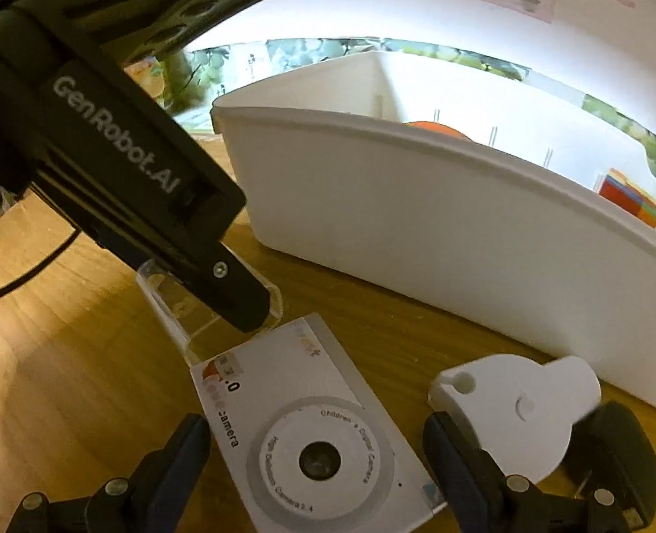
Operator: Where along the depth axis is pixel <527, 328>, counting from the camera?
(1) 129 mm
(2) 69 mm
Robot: (1)
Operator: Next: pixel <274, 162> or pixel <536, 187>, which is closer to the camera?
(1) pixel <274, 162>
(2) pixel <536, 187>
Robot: (2)
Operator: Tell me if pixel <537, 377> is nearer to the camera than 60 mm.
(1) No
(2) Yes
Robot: (1)
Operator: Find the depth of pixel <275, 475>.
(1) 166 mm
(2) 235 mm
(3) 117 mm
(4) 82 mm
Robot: (4)
